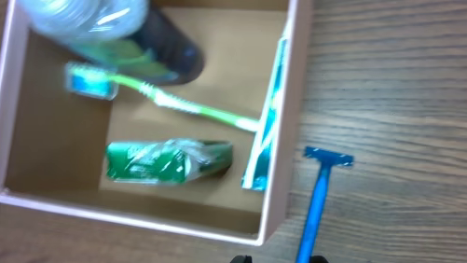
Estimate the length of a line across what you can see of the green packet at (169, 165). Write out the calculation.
Real size ≈ 2.9 cm
Edge pixels: (169, 140), (169, 184)
Size in the image = 184 − 140 = 44 px
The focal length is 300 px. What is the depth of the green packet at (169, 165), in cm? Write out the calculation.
Depth = focal length × real size ÷ size in the image = 300 × 2.9 ÷ 44 = 19.8 cm
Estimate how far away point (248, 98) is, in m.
0.275
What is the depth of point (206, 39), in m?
0.285
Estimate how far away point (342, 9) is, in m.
0.267
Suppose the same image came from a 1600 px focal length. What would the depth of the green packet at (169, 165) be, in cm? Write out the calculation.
Depth = focal length × real size ÷ size in the image = 1600 × 2.9 ÷ 44 = 105.5 cm
